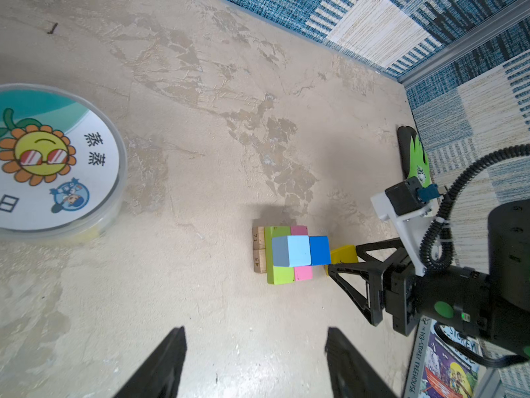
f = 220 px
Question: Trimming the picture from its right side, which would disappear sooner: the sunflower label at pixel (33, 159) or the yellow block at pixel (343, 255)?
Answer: the yellow block

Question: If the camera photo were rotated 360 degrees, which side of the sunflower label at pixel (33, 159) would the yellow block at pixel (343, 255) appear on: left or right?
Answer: right

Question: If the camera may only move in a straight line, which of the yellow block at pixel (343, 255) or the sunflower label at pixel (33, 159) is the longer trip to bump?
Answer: the yellow block

